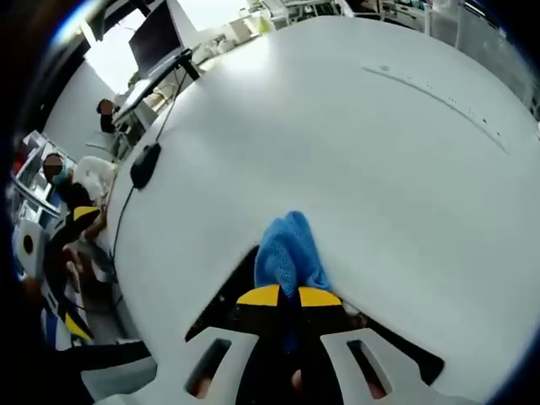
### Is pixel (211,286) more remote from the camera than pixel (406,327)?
Yes.

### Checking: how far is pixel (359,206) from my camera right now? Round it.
14cm.

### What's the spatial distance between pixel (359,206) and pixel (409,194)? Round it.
5cm.

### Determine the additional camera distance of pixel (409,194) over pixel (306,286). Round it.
2cm.

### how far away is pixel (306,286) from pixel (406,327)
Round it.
10cm.

